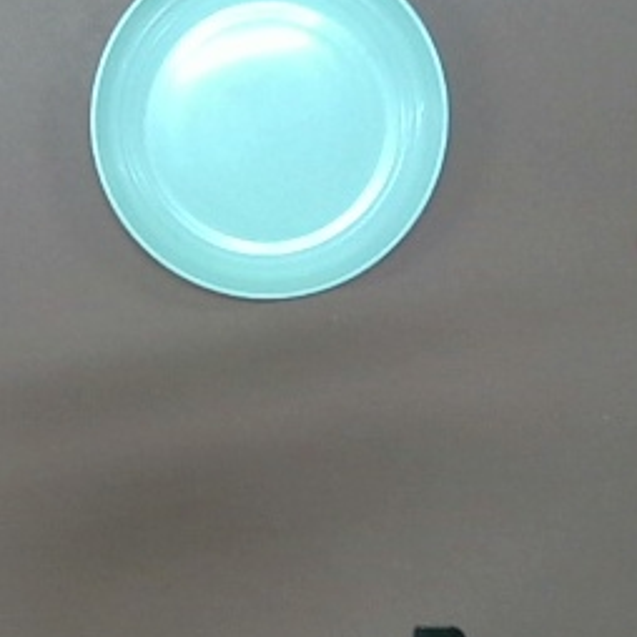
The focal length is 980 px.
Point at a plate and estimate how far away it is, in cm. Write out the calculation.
Position in the image: (272, 91)
Endpoints: (91, 117), (447, 117)
Apparent size = 447 - 91 = 356 px
Real size ≈ 19.7 cm
Distance = focal length · real size / apparent size = 980 · 19.7 / 356 = 54.2 cm
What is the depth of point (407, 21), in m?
0.528
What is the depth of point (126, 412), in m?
0.584
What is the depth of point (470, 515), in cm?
59.5
